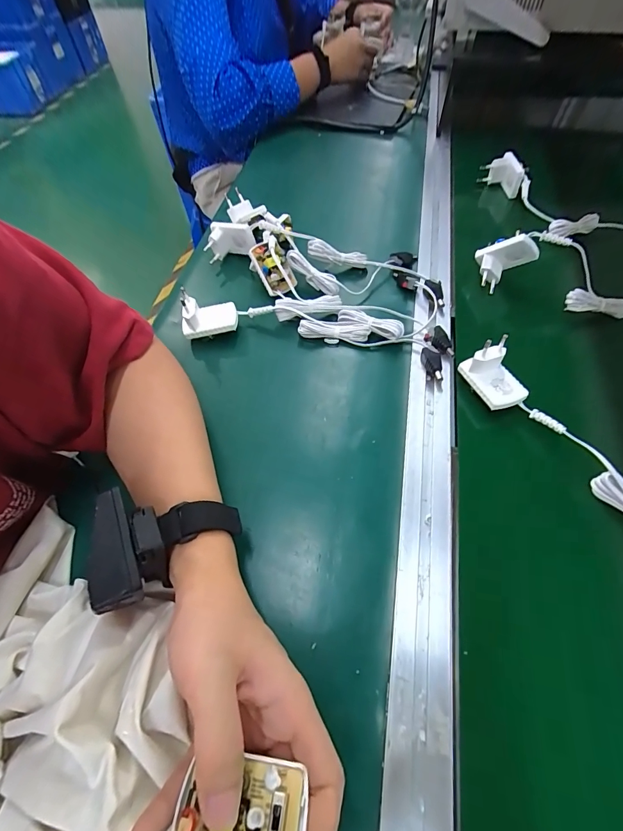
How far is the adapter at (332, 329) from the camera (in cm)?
40.0
